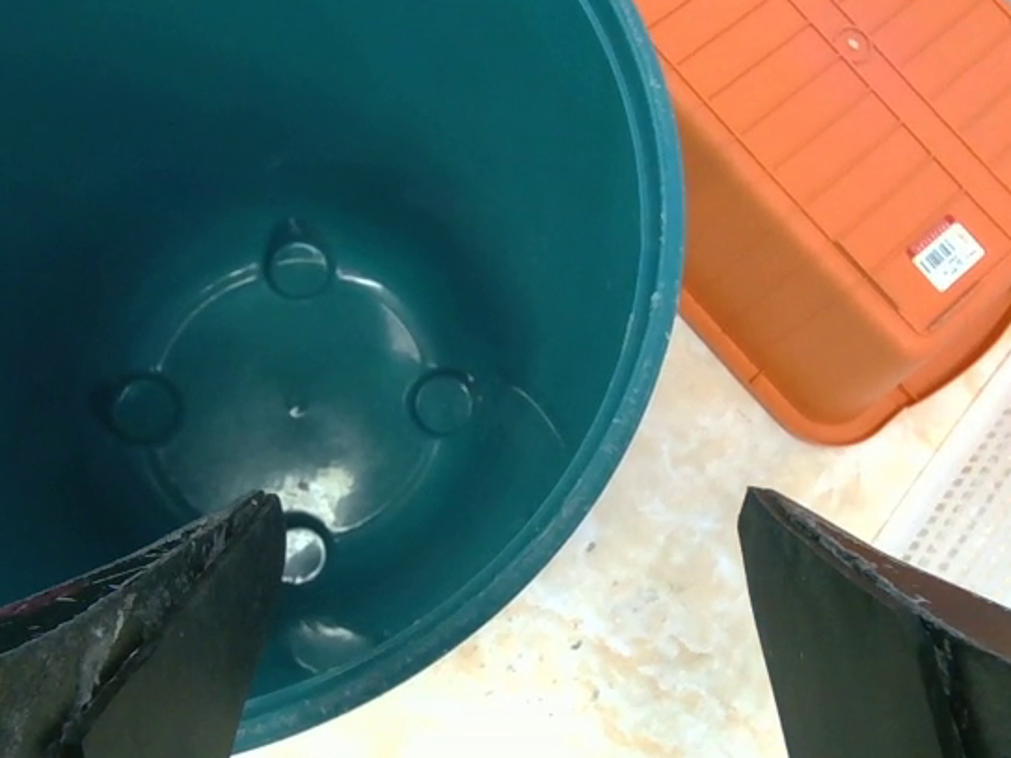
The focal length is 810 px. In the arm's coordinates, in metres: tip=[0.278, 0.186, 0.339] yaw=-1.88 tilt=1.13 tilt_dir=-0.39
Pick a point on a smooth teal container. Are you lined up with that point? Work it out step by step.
Smooth teal container: at (211, 207)
Where the gripper would land, going straight down: (439, 564)
Error right in the picture ≈ -0.114 m
Error up in the picture ≈ 0.167 m
Picture right, in the arm's axes = (cos(yaw), sin(yaw)) = (cos(-1.88), sin(-1.88)) = (-0.304, -0.953)
Picture up, in the arm's axes = (-sin(yaw), cos(yaw)) = (0.953, -0.304)
Move = error right × picture right + error up × picture up = -0.114 × (-0.304, -0.953) + 0.167 × (0.953, -0.304) = (0.194, 0.058) m
Target = tip + move = (0.278, 0.186) + (0.194, 0.058) = (0.472, 0.244) m
Length of the move = √(0.194² + 0.058²) = 0.202 m
Lined up (within 0.02 m)? 0.202 ≥ 0.02, so no
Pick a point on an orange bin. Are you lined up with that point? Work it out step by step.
Orange bin: at (902, 146)
Where the gripper would land, going straight down: (439, 564)
Error right in the picture ≈ 0.250 m
Error up in the picture ≈ 0.231 m
Picture right, in the arm's axes = (cos(yaw), sin(yaw)) = (cos(-1.88), sin(-1.88)) = (-0.304, -0.953)
Picture up, in the arm's axes = (-sin(yaw), cos(yaw)) = (0.953, -0.304)
Move = error right × picture right + error up × picture up = 0.250 × (-0.304, -0.953) + 0.231 × (0.953, -0.304) = (0.144, -0.308) m
Target = tip + move = (0.278, 0.186) + (0.144, -0.308) = (0.422, -0.122) m
Length of the move = √(0.144² + (-0.308)²) = 0.340 m
Lined up (within 0.02 m)? 0.340 ≥ 0.02, so no
